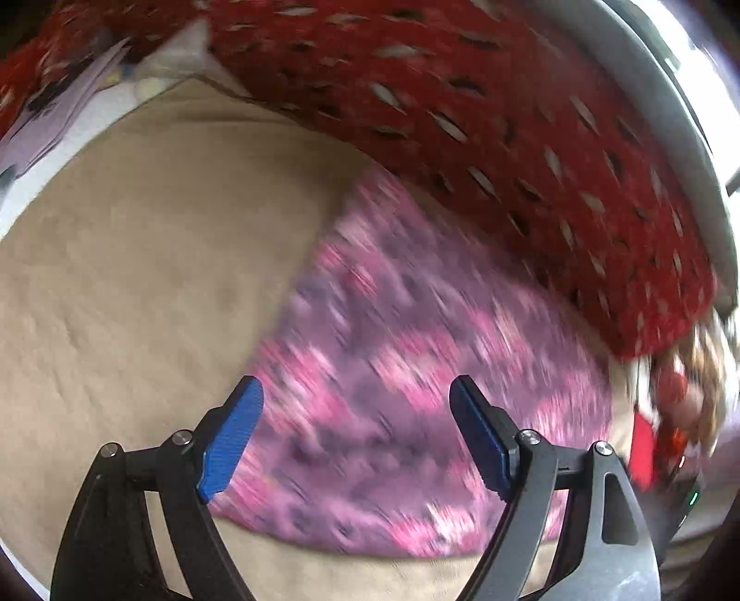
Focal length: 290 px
(1) Which sits further from the lens, the point at x=518, y=301 or the point at x=359, y=237?
Solution: the point at x=518, y=301
(2) Depth check: is the point at x=416, y=436 in front of the point at x=319, y=72 from the camera's point of view? Write 1 for yes and 0 for no.
Solution: 1
(3) Which of the point at x=243, y=296 and the point at x=323, y=81 is at the front, depth-wise?
Solution: the point at x=243, y=296
(4) depth from camera for the point at x=294, y=245
Give it in cm.
Solution: 19.4 cm
(5) Please estimate how far the point at x=243, y=296 lies from the point at x=359, y=237. Give it in cm.
Solution: 9.4 cm
